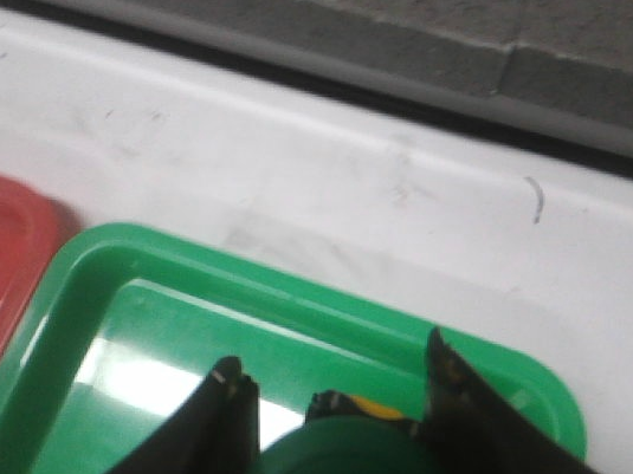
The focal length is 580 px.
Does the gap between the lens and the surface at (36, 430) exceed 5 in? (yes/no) Yes.
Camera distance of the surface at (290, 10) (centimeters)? 26.5 cm.
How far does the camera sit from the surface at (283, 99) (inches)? Depth: 13.5 in.
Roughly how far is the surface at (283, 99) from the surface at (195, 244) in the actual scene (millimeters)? approx 109 mm
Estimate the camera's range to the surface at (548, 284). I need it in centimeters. Estimated at 29.9 cm.
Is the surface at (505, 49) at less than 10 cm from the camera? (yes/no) No.
